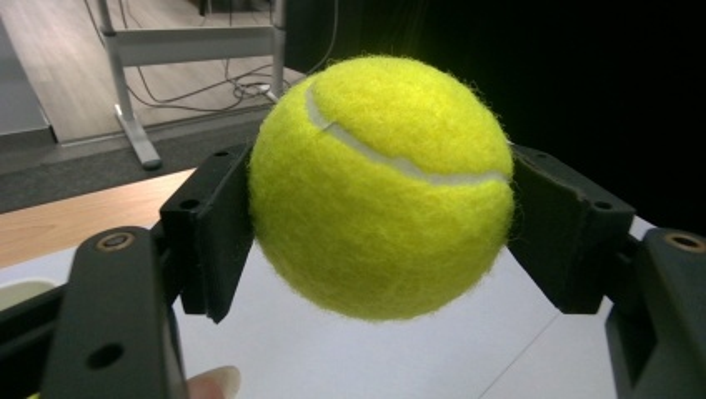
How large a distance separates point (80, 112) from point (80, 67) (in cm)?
55.3

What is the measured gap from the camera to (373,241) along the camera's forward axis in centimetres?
7.7

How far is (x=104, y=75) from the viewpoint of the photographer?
6.542ft

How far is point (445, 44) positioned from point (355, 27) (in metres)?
0.602

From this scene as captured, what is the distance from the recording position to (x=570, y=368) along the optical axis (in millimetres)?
316

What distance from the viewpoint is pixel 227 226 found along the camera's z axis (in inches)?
3.34

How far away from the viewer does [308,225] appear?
0.082 metres

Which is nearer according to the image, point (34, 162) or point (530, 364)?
point (530, 364)

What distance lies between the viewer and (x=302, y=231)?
0.083 meters

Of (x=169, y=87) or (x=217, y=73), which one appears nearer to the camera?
(x=169, y=87)

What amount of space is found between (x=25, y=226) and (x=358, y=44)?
174.1 cm

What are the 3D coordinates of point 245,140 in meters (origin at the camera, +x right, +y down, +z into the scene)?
(-0.513, -0.285, 1.754)

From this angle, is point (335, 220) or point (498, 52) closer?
point (335, 220)

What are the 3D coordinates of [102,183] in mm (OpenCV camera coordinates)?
(-924, -57, 1329)

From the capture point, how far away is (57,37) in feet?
7.418

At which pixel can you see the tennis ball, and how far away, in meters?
(382, 188), 0.075 meters

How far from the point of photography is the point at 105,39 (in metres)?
1.367

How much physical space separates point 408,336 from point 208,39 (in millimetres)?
1688
